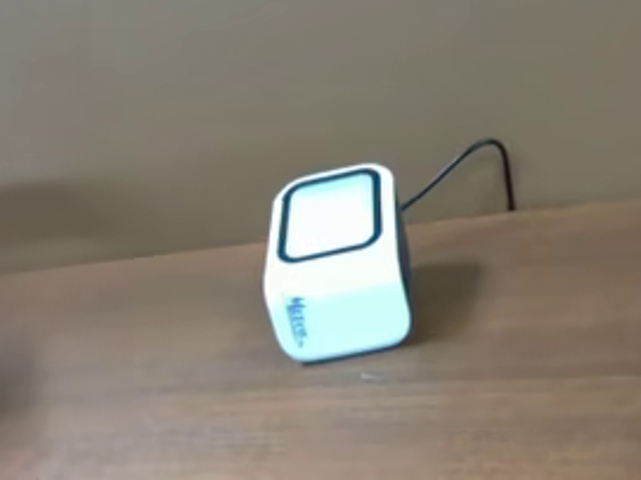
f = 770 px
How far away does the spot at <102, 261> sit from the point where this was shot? Seen from the camera, the spot at <102, 261> lies at a depth of 32.2 in.
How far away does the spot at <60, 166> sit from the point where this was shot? Seen from the camera, the spot at <60, 166> lies at a depth of 30.6 in.
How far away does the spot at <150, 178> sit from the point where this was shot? Seen from the camera, the spot at <150, 178> lies at a depth of 29.4 in.
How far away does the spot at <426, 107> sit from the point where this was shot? Seen from the camera, the spot at <426, 107> lies at a depth of 24.2 in.
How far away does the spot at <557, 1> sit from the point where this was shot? Seen from the camera, the spot at <557, 1> lies at a depth of 21.2 in.
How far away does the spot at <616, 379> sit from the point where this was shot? Seen from the camera, the spot at <616, 379> lies at a depth of 15.5 in.
